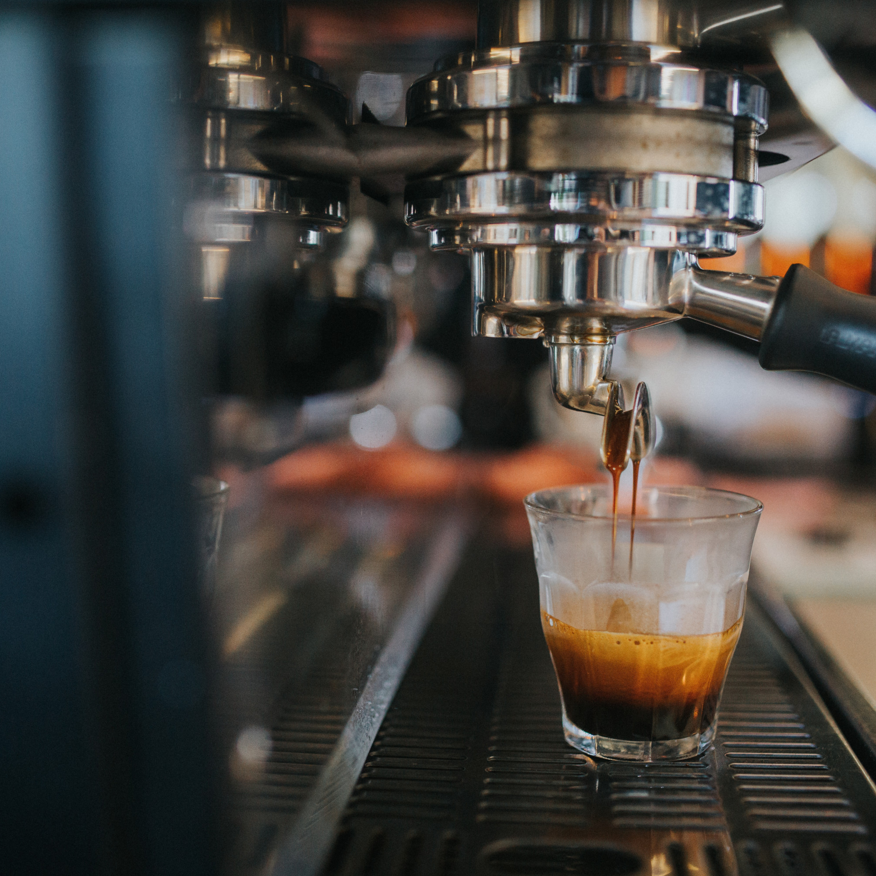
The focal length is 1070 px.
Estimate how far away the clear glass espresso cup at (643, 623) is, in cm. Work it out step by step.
Edge pixels: (644, 487), (643, 761)
Physical span ≈ 12.3 cm
Span in the image = √((644 - 643)² + (761 - 487)²) = 274 px
Depth = focal length × physical span / span in the image = 1070 × 12.3 / 274 = 48.0 cm
